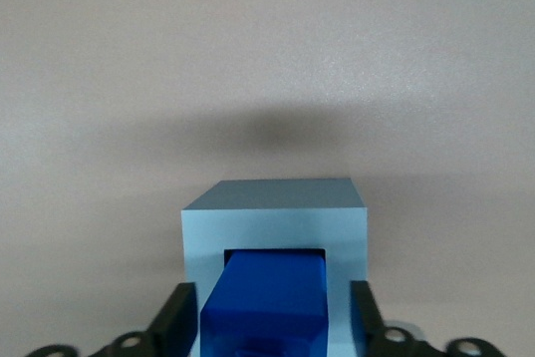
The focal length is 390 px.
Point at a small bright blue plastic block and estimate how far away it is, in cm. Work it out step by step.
Location: (263, 314)
Opposite edges: (200, 322), (327, 322)
Size in the image = 327 - 200 = 127 px
Actual size ≈ 4.5 cm
Depth = focal length * actual size / size in the image = 390 * 4.5 / 127 = 13.8 cm
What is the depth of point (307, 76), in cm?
25.7
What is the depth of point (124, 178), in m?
0.267
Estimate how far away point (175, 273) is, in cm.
27.3
